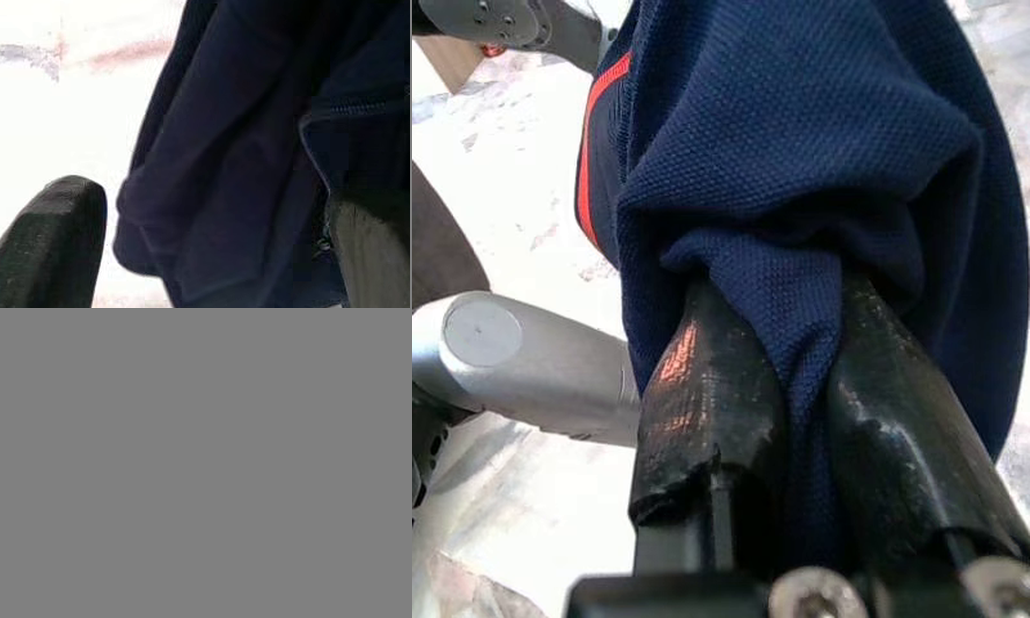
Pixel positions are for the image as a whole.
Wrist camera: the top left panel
Operator: does the point at 365,234 sit further than 2 inches away from the lens
Yes or no?
Robot: Yes
Operator: What distance separates the point at 120,98 from the camera (inches)? Digits only.
Robot: 36.4
Operator: Tell me the distance between the camera and the point at 72,189. I need it in inches. Digits only.
Robot: 3.3
Operator: Distance of the point at 91,1 from the lens (inches)? Digits only.
Robot: 39.8
Operator: Please report the distance between the lens and the point at 80,295. I need it in inches. Digits only.
Robot: 2.9
Operator: Need depth of the point at 1,270 from the camera. I need it in inches. Digits only.
Robot: 2.4
